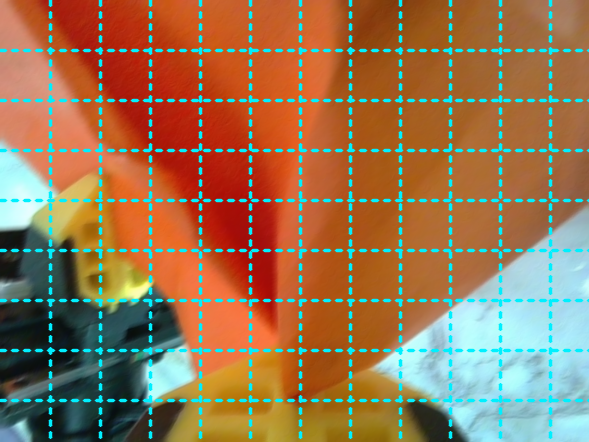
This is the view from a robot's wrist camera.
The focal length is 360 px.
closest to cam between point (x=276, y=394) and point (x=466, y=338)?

Point (x=276, y=394) is in front.

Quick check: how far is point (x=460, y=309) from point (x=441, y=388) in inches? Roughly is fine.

Straight line: 2 inches.

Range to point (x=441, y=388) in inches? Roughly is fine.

About 6 inches from the camera.

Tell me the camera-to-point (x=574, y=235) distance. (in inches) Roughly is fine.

Approximately 3 inches.

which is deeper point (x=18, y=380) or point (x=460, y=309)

Point (x=18, y=380) is more distant.

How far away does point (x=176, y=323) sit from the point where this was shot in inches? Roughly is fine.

I'd estimate 8 inches.

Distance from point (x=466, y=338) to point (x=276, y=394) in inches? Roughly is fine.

About 3 inches apart.

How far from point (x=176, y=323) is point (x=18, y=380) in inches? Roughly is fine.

Estimated: 3 inches.

